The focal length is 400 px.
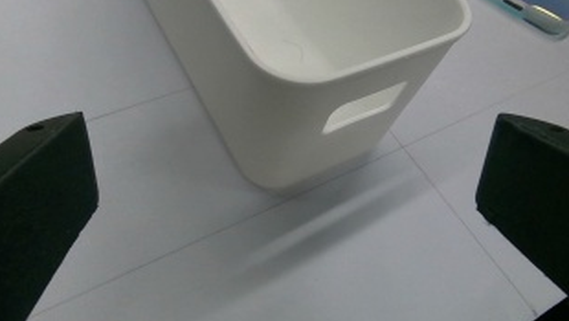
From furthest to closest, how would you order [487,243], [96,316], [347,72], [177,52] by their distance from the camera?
[177,52] → [487,243] → [96,316] → [347,72]

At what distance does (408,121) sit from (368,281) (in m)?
0.107

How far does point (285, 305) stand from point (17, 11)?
257 mm

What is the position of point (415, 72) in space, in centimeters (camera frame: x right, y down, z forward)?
(5.2, -3.5, 16.3)

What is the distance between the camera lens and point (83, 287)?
0.573ft

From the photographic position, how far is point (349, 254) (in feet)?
0.663

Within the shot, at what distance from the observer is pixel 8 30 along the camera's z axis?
0.247m

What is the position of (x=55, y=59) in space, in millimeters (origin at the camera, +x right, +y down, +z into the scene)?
(-143, -63, 240)

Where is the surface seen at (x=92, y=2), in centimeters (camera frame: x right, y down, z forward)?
(-13.4, -11.1, 27.1)

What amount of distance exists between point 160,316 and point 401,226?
0.128 meters

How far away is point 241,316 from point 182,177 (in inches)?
3.07

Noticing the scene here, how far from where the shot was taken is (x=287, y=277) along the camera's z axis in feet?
0.627

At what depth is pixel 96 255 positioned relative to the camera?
0.183 metres

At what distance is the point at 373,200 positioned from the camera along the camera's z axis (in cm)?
22.1

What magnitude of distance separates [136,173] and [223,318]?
0.288ft

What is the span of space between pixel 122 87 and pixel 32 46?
2.69 inches

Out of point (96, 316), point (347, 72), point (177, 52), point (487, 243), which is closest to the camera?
point (347, 72)

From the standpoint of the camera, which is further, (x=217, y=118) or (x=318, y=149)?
(x=217, y=118)

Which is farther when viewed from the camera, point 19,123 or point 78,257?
point 19,123

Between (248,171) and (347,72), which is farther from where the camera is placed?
(248,171)

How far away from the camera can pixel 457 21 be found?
16.5cm

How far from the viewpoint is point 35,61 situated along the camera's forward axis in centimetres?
23.7

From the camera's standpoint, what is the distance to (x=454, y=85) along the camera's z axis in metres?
0.276
